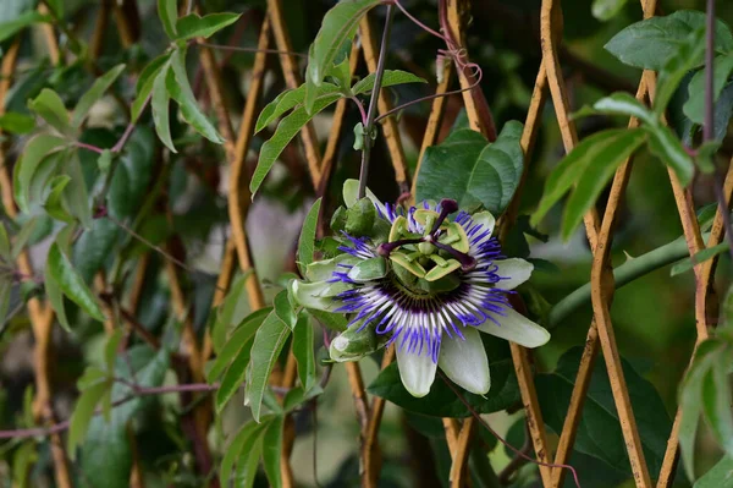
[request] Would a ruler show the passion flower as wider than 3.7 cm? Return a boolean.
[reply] true
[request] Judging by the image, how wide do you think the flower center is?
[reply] 2.7 cm
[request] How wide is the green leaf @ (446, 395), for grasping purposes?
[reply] 2.9 cm
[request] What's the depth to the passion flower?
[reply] 42.1 cm
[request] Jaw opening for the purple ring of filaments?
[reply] 5.3 cm
